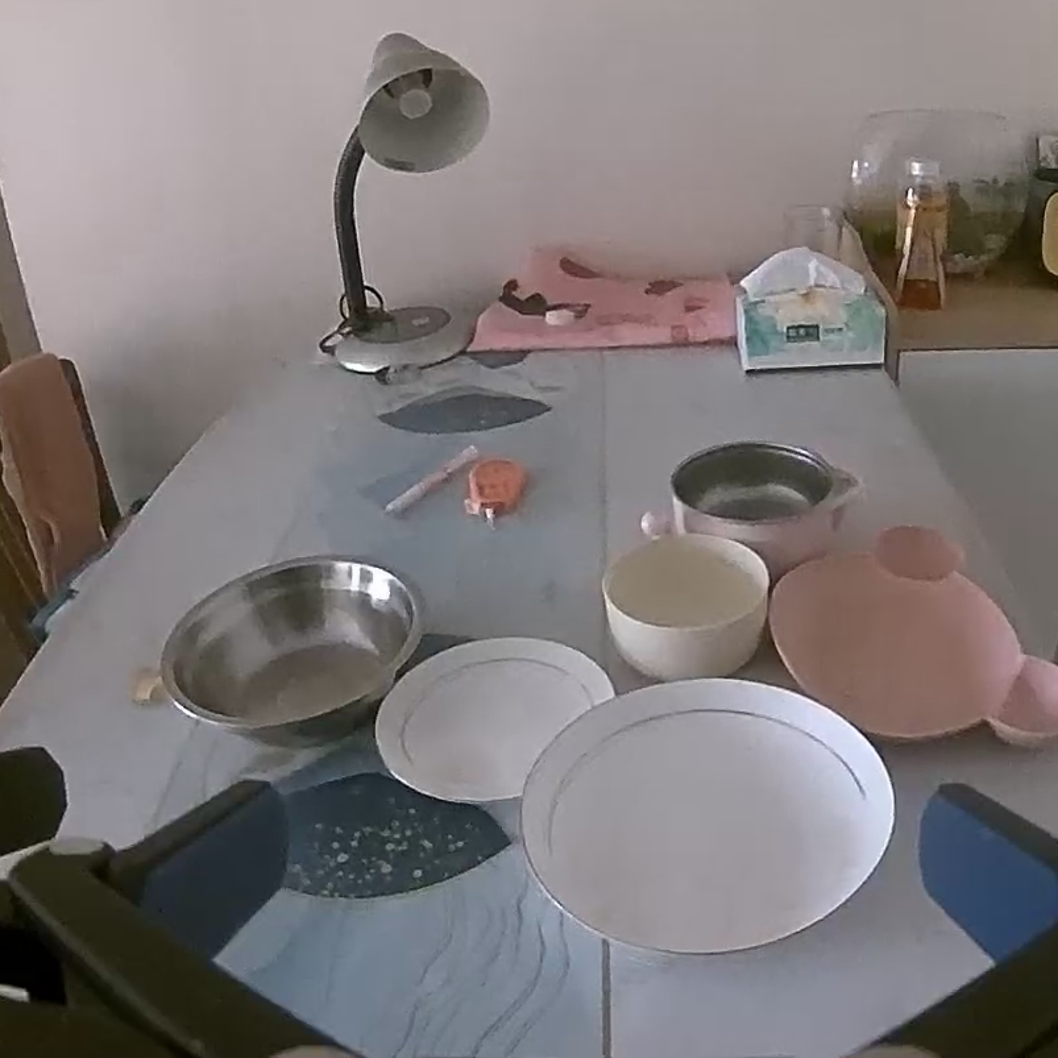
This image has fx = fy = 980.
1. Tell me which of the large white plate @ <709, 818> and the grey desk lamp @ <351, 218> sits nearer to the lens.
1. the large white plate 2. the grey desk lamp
1.
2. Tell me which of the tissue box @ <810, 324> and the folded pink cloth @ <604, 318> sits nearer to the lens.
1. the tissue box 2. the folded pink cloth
1.
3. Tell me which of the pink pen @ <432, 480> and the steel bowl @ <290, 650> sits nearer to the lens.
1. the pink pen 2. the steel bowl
2.
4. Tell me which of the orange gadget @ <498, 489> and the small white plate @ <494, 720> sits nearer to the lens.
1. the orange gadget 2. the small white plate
2.
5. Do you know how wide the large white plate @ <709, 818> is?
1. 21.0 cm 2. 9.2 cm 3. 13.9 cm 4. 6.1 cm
1.
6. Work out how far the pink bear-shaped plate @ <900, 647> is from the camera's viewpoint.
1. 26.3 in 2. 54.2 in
1.
